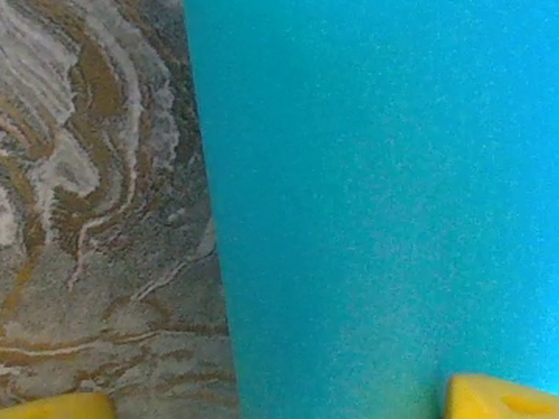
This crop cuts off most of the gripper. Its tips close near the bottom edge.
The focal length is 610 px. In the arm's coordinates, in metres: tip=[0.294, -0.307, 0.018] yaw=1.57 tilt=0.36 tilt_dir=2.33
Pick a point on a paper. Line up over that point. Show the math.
Paper: pixel (455, 119)
Where the gripper would land: (262, 399)
Gap right in the picture ≈ 0.031 m
Gap up in the picture ≈ 0.043 m
Picture right, in the arm's axes = (cos(yaw), sin(yaw)) = (cos(1.57), sin(1.57)) = (0.001, 1.000)
Picture up, in the arm's axes = (-sin(yaw), cos(yaw)) = (-1.000, 0.001)
Move = gap right × picture right + gap up × picture up = 0.031 × (0.001, 1.000) + 0.043 × (-1.000, 0.001) = (-0.043, 0.031) m
New position = tip + move = (0.294, -0.307) + (-0.043, 0.031) = (0.251, -0.276) m
Length of the move = √((-0.043)² + 0.031²) = 0.053 m
Lined up already (within 0.02 m)? 0.053 ≥ 0.02, so no
